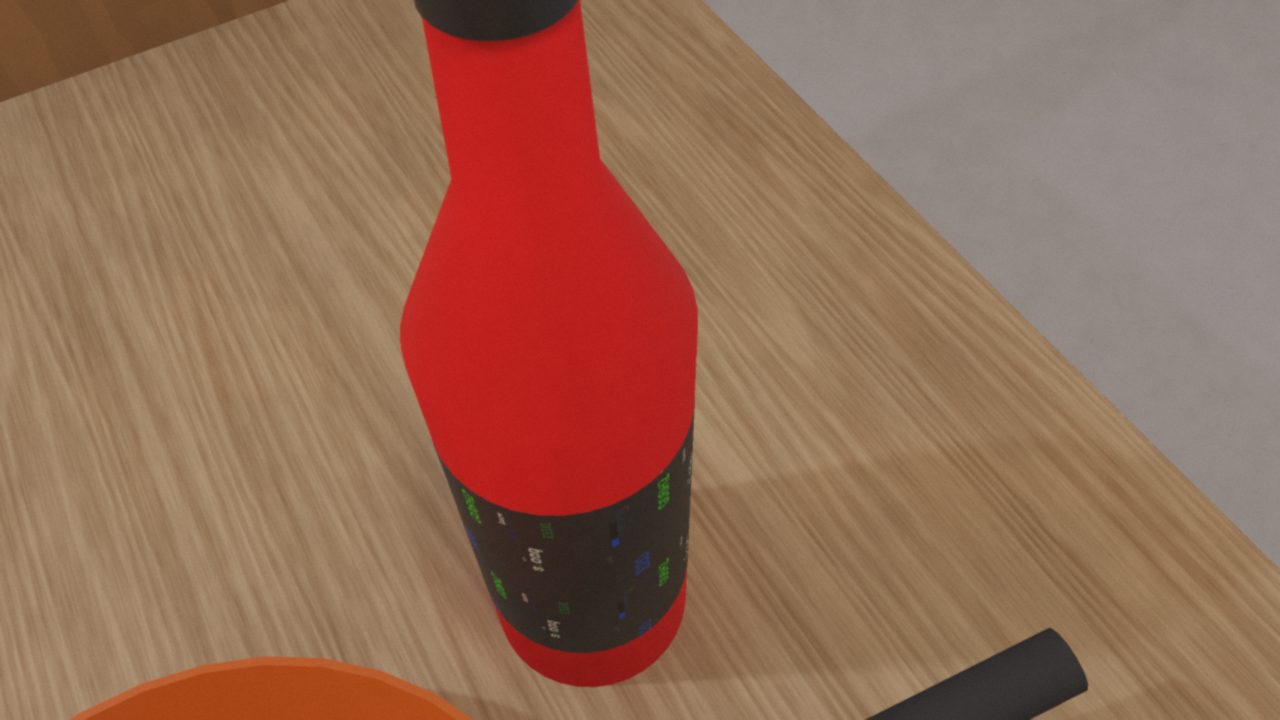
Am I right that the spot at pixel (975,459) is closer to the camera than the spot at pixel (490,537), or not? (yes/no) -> No.
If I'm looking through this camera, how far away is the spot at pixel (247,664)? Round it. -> About 36 centimetres.
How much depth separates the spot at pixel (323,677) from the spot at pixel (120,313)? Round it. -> About 14 centimetres.
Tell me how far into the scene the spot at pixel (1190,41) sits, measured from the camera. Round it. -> About 170 centimetres.
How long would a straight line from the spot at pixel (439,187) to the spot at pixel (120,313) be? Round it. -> About 17 centimetres.
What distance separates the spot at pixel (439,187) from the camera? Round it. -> About 55 centimetres.
